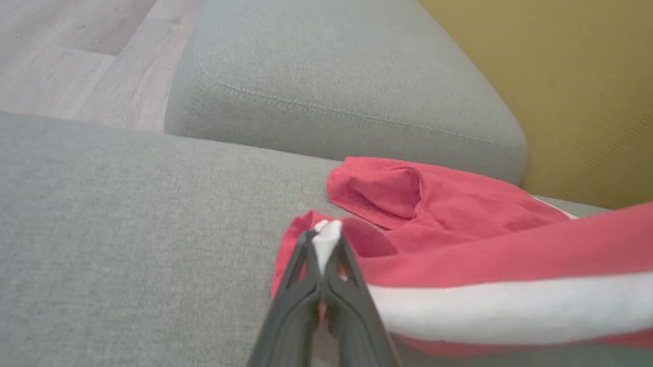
**is the camera less than 30 centimetres away from the spot at pixel (x=230, y=258)
Yes or no?**
Yes

**Looking at this photo, what's the depth of the spot at pixel (x=177, y=148)?**
About 24 centimetres

**Tell me the distance from the viewpoint to the yellow backrest at (x=588, y=61).**
About 51 centimetres

**Work out how far the spot at pixel (x=283, y=227) is from the camera's viewpoint.**
About 20 centimetres

**How far back from the lens is the spot at pixel (x=488, y=108)?**
About 53 centimetres

**Work out which of the spot at pixel (x=243, y=337) and the spot at pixel (x=611, y=195) is closer to the camera.**
The spot at pixel (x=243, y=337)

